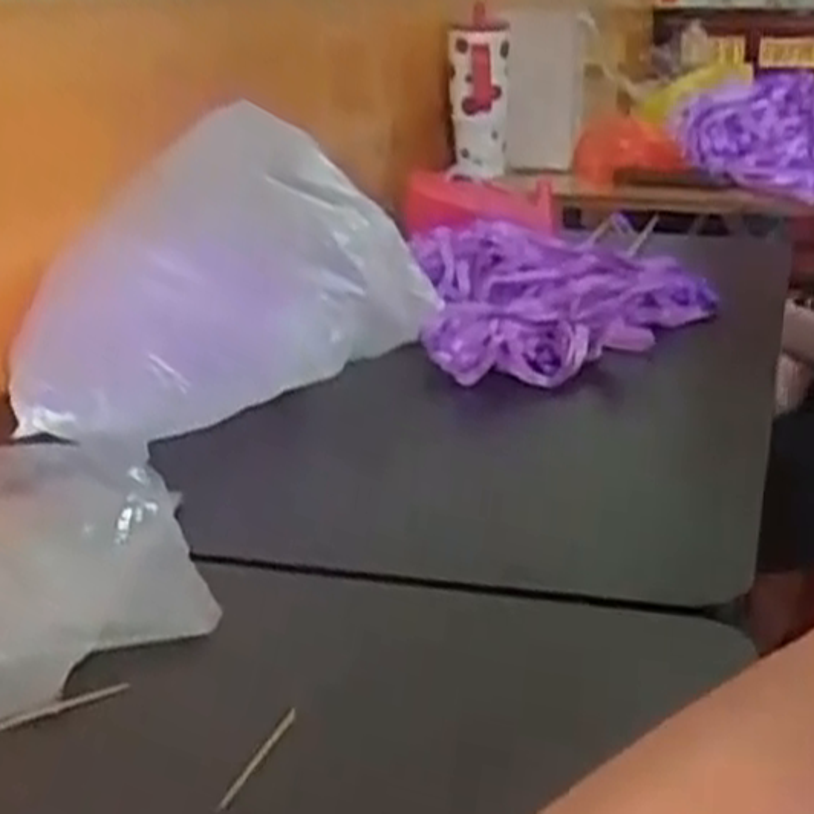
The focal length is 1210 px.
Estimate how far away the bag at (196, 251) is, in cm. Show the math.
Edge pixels: (10, 403), (400, 231)
Real span ≈ 26.1 cm
Span in pixels = √((400 - 10)² + (403 - 231)²) = 426 px
Depth = focal length × real span / span in pixels = 1210 × 26.1 / 426 = 74.1 cm
